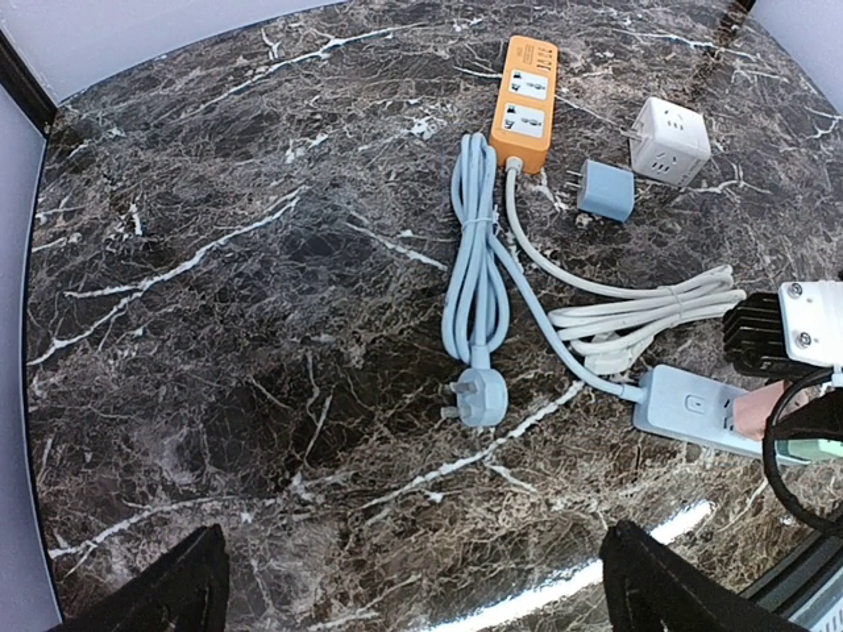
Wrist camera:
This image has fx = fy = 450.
(1) If the arm swaps the places of the orange power strip and the white cube adapter at (669, 136), which way does the white cube adapter at (669, 136) travel in the image, left or right?
Solution: left
(2) Which side of the frame, left or right, would you cut away to lose the orange power strip while keeping the white cube adapter at (669, 136)?
Solution: left
(3) Would turning the camera left reduce the error in centring the small blue adapter at (606, 192)?
Solution: no
